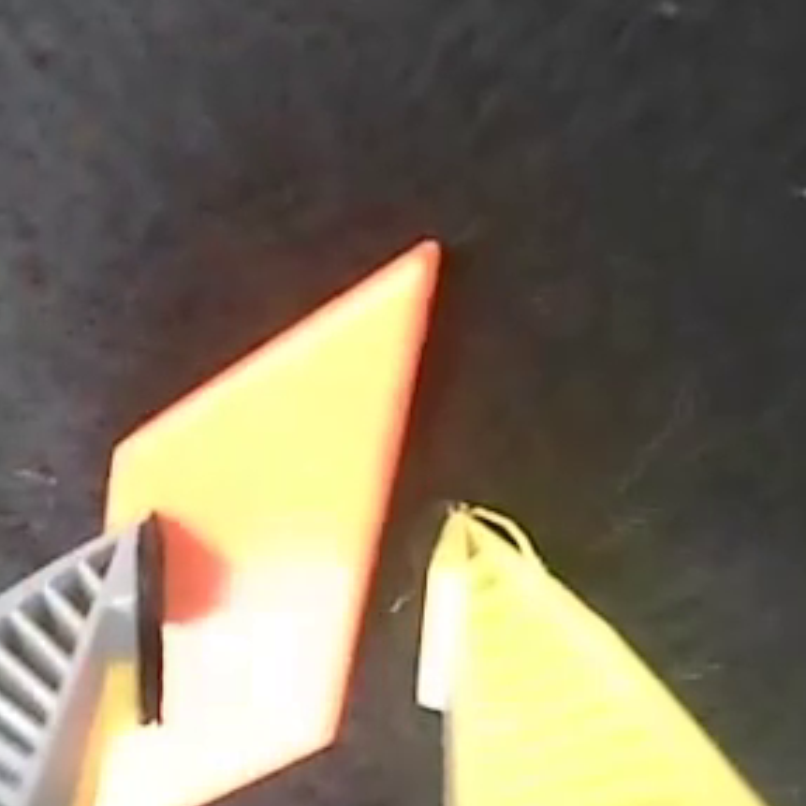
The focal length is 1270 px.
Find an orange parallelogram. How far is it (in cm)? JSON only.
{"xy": [290, 476], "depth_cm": 12.1}
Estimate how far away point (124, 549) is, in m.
0.121
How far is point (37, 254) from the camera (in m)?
0.122
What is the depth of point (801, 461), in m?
0.120
